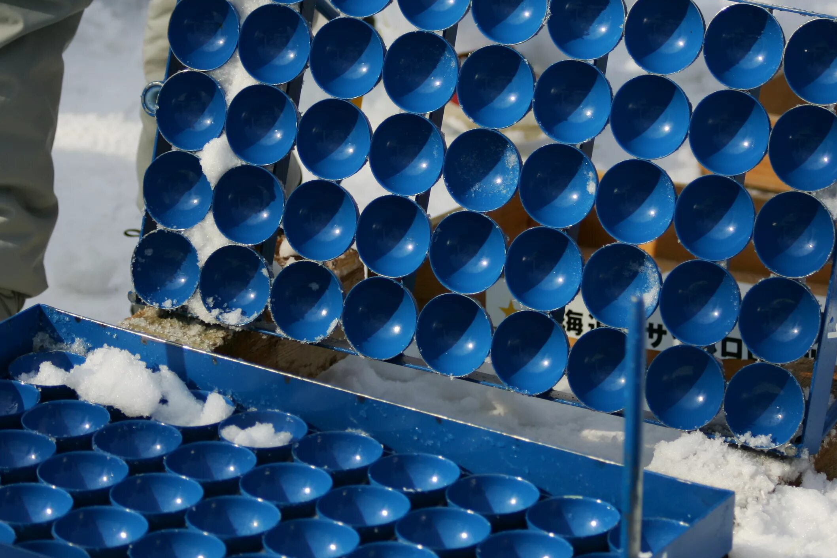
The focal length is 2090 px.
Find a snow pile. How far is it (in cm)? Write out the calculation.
Location: (257, 435)
Opposite edges: (220, 433), (292, 437)
Span in the image = √((292 − 220)² + (437 − 433)²) = 72 px
Actual span ≈ 5.9 cm
Distance = focal length × actual span / span in the image = 2090 × 5.9 / 72 = 171.3 cm
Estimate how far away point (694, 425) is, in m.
1.754
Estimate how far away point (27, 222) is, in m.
2.005
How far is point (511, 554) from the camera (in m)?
1.578
